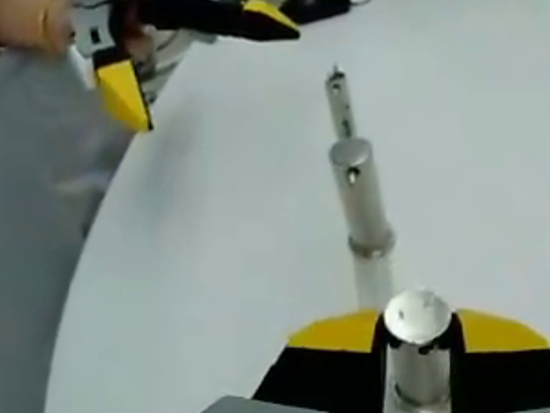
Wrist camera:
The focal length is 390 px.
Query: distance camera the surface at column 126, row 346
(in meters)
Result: Looks like 0.208 m.
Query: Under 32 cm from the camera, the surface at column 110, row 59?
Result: Yes
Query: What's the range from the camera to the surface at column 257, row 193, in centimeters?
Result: The depth is 26.6 cm.
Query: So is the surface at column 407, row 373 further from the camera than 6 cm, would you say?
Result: Yes
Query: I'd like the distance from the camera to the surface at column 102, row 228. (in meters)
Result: 0.292 m from the camera.
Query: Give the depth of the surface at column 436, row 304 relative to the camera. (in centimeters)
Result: Close to 11.1 cm.
